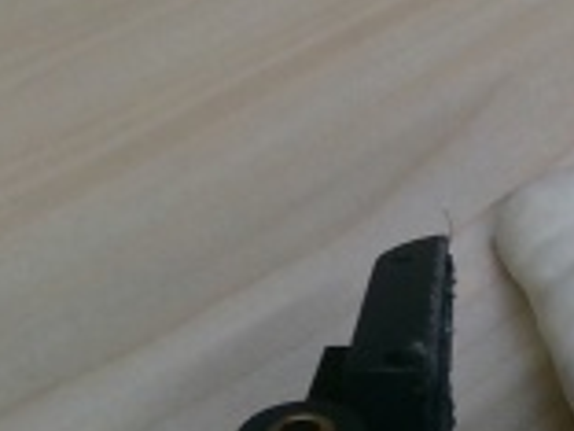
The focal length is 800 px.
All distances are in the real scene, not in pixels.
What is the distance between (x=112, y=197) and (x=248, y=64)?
0.130ft

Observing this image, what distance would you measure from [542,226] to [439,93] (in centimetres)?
3.7

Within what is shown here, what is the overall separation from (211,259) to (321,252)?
0.020 meters

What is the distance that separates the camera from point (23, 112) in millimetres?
171

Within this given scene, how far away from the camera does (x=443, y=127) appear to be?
0.531 ft

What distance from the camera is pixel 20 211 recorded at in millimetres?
159

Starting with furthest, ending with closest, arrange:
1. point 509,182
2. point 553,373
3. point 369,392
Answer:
point 509,182, point 553,373, point 369,392

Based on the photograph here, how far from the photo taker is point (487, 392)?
0.132 meters

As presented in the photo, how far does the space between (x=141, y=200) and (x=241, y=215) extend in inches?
0.73

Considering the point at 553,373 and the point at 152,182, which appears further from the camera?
the point at 152,182

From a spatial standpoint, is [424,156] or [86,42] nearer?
[424,156]

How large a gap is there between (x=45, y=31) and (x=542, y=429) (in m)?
0.129

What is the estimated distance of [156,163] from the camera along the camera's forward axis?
16.2cm

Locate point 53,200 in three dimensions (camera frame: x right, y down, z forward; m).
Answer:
(-0.041, -0.002, 0.160)

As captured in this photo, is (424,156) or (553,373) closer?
(553,373)

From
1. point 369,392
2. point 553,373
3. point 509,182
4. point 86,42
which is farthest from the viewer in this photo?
point 86,42

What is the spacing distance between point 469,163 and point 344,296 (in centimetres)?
3.8

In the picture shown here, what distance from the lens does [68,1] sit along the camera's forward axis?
0.186 m

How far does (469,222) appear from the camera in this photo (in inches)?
5.89

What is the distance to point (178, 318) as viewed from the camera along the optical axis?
0.476 ft

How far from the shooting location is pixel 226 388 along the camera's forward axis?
0.138 m

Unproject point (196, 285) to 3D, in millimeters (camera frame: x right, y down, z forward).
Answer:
(-15, 13, 148)

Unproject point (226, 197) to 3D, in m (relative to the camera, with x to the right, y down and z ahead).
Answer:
(-0.010, -0.003, 0.157)
